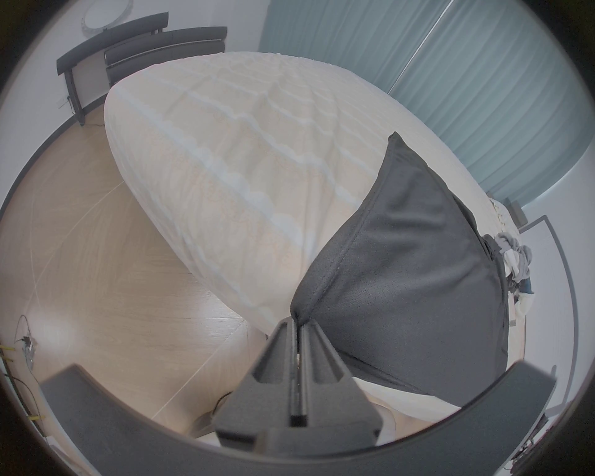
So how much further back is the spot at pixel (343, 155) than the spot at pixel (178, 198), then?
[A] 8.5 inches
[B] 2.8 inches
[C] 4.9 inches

[B] 2.8 inches

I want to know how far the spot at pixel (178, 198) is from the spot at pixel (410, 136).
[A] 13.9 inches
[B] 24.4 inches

[B] 24.4 inches

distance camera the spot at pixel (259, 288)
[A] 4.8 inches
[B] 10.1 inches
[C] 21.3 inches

[A] 4.8 inches

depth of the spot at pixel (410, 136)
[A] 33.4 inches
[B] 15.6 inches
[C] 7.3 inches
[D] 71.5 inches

[B] 15.6 inches

